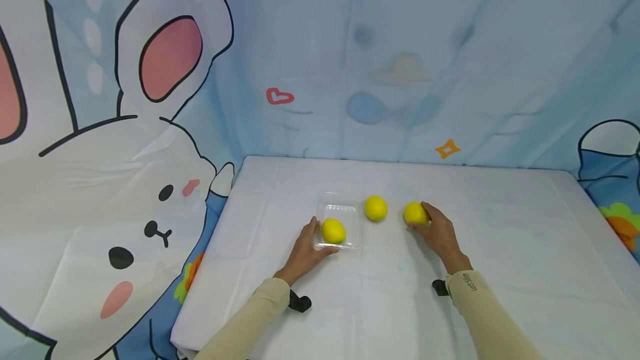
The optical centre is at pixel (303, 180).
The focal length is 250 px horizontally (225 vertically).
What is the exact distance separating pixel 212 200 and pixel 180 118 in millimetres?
267

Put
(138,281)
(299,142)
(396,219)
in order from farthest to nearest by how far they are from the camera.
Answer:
(299,142), (396,219), (138,281)

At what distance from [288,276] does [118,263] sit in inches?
11.38

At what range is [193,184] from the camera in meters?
0.581

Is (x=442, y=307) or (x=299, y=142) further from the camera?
(x=299, y=142)

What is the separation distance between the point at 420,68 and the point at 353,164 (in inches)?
14.90

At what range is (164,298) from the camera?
48.5 cm

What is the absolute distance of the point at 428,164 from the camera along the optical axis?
0.795 meters

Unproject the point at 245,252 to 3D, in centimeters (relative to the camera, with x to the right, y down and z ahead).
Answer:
(-14.9, 20.4, 62.8)

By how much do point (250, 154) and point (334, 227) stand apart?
1.422 feet

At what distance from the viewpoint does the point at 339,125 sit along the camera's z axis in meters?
0.688

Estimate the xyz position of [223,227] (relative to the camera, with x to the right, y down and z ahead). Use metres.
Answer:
(-0.222, 0.146, 0.681)

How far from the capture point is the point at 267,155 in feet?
2.842

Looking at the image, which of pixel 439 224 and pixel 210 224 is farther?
pixel 210 224

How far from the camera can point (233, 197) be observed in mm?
747

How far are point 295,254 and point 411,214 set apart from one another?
12.48 inches

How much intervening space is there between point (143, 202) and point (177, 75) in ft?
0.879

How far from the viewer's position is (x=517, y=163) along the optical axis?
2.416ft

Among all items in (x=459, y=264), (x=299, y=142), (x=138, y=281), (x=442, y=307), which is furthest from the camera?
(x=299, y=142)

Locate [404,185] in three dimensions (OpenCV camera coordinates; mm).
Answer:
(299, 19, 724)

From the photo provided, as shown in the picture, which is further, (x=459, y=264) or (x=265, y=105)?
(x=265, y=105)

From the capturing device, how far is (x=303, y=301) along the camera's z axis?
0.496m

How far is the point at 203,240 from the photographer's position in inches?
24.66
